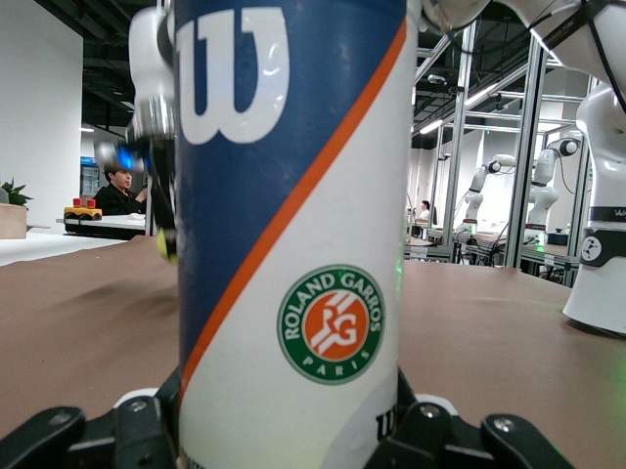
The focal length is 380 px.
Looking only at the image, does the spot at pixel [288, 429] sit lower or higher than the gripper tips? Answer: Lower.
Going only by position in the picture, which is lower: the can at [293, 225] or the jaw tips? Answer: The jaw tips.
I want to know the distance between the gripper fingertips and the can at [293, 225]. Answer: 103 millimeters.
